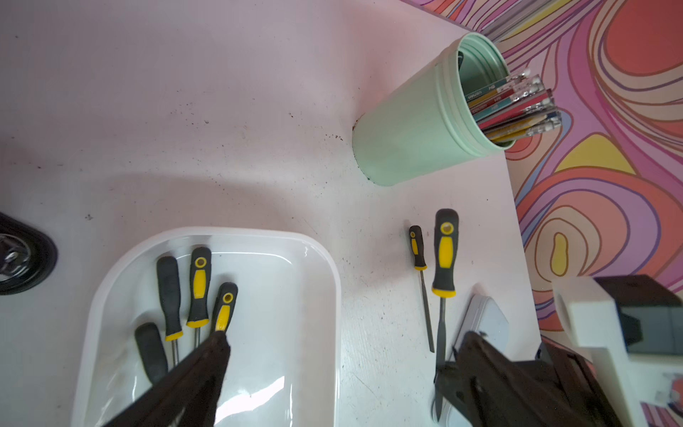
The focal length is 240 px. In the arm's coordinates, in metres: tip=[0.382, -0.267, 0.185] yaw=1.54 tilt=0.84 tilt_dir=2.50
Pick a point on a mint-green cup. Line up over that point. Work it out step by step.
Mint-green cup: pixel (421, 134)
Spot straight below the gripper: (251, 293)
Gap right in the image ≈ 0.127 m
Gap up in the image ≈ 0.144 m
Image right, in the arm's axes = (cos(yaw), sin(yaw)) = (cos(1.54), sin(1.54)) = (0.031, 1.000)
Image up, in the arm's axes = (-sin(yaw), cos(yaw)) = (-1.000, 0.031)
Move = gap right · image right + gap up · image up = 0.127 · (0.031, 1.000) + 0.144 · (-1.000, 0.031) = (-0.140, 0.131) m
New position = tip + move = (0.382, -0.267) + (-0.140, 0.131) = (0.242, -0.136) m
Length of the move = √((-0.140)² + 0.131²) = 0.192 m
Lined up before moving (within 0.02 m)? 0.192 ≥ 0.02, so no
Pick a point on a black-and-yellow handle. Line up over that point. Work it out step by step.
Black-and-yellow handle: pixel (200, 260)
Spot straight below the gripper: (251, 293)
Gap right in the image ≈ -0.047 m
Gap up in the image ≈ 0.031 m
Image right, in the arm's axes = (cos(yaw), sin(yaw)) = (cos(1.54), sin(1.54)) = (0.031, 1.000)
Image up, in the arm's axes = (-sin(yaw), cos(yaw)) = (-1.000, 0.031)
Move = gap right · image right + gap up · image up = -0.047 · (0.031, 1.000) + 0.031 · (-1.000, 0.031) = (-0.032, -0.046) m
New position = tip + move = (0.382, -0.267) + (-0.032, -0.046) = (0.350, -0.313) m
Length of the move = √((-0.032)² + (-0.046)²) = 0.056 m
Lined up before moving (within 0.02 m)? 0.056 ≥ 0.02, so no
